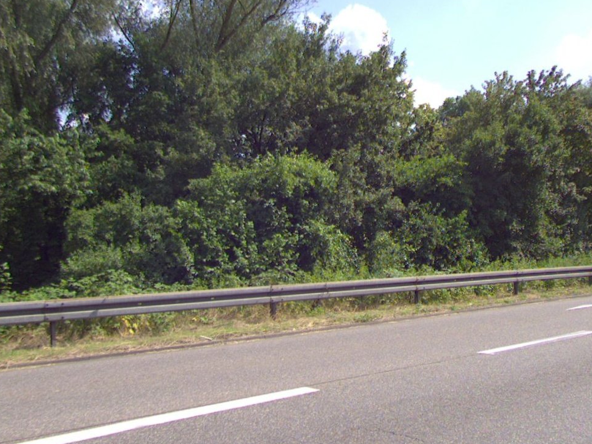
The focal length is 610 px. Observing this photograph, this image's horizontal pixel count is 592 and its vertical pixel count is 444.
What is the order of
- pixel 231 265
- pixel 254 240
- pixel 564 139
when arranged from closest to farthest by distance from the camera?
pixel 231 265, pixel 254 240, pixel 564 139

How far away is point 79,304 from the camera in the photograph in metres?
9.14

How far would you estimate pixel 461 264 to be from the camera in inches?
666

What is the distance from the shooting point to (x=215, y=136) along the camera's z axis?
2274 cm

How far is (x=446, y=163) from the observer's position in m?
21.7

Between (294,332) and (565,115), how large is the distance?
19223 mm

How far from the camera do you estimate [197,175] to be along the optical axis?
19.2 meters

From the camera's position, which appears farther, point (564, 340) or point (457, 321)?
point (457, 321)

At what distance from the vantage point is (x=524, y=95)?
24801 millimetres

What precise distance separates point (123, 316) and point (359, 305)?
5.58 metres

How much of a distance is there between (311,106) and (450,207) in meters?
9.06

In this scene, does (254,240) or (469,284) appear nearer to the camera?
(469,284)

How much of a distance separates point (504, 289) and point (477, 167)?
6.09m

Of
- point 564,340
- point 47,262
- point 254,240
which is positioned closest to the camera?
point 564,340

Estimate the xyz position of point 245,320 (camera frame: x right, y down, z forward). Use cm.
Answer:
(-93, 175, 1121)

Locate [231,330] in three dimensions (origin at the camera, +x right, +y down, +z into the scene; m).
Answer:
(-1.10, 1.77, 10.32)

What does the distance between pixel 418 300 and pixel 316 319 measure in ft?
10.8

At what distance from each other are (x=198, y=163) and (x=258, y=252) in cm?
467

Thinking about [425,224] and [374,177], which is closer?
[425,224]

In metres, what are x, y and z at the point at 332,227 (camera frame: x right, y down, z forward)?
(1.02, 0.16, 17.01)

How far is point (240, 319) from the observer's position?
37.8 ft

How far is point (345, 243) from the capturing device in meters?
17.8

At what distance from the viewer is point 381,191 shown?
19001 mm
